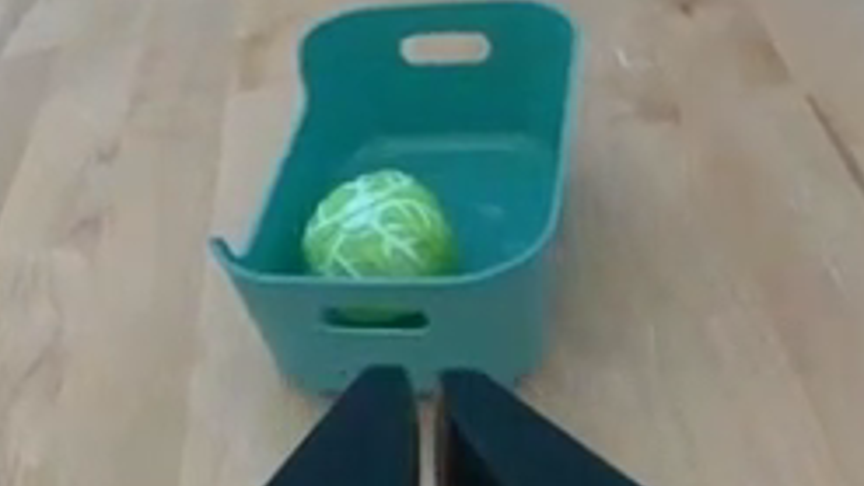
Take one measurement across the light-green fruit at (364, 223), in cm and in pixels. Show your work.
Physical size ≈ 4.6 cm
Opposite edges: (306, 223), (449, 223)
Apparent size = 449 - 306 = 143 px
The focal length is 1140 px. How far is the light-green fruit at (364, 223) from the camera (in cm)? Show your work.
Distance = focal length · physical size / apparent size = 1140 · 4.6 / 143 = 36.7 cm
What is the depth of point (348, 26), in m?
0.428
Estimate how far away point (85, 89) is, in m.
0.550
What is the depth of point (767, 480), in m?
0.306
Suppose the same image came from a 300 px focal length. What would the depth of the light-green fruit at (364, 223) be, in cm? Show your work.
Distance = focal length · physical size / apparent size = 300 · 4.6 / 143 = 9.7 cm
